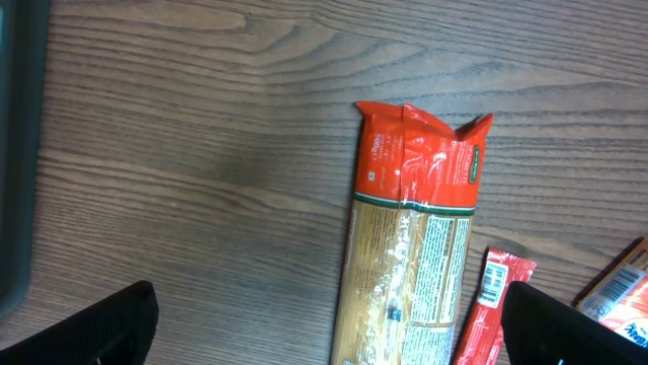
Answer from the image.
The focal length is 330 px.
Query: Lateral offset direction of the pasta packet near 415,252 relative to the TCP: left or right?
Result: right
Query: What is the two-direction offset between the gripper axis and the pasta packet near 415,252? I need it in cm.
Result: right by 5.9, then down by 6.3
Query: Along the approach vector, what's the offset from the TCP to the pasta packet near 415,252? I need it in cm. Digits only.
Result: 10.2
